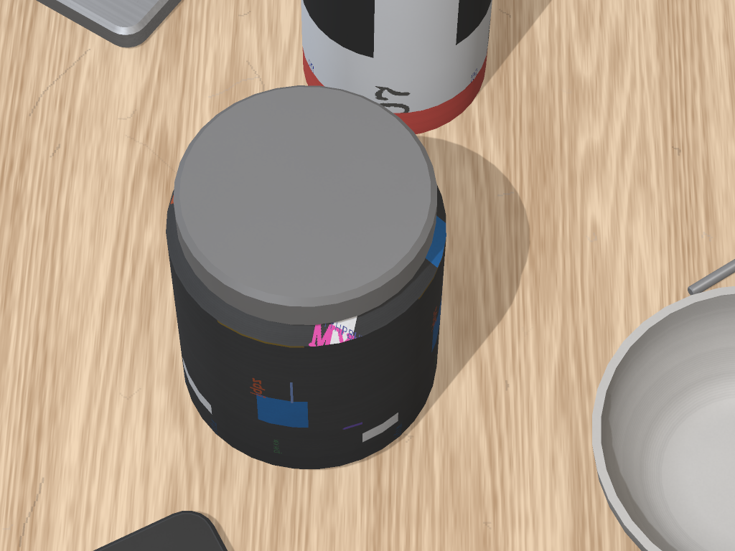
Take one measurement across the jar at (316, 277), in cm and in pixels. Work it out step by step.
Real span: about 8.5 cm
Edge pixels: (171, 277), (443, 277)
Span in pixels = 443 - 171 = 272 px
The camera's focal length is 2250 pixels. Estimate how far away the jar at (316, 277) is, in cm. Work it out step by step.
Depth = focal length * real span / span in pixels = 2250 * 8.5 / 272 = 70.3 cm
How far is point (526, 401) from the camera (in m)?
0.78
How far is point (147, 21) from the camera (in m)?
0.85
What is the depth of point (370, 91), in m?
0.81
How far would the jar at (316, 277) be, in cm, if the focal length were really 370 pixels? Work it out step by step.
Depth = focal length * real span / span in pixels = 370 * 8.5 / 272 = 11.6 cm
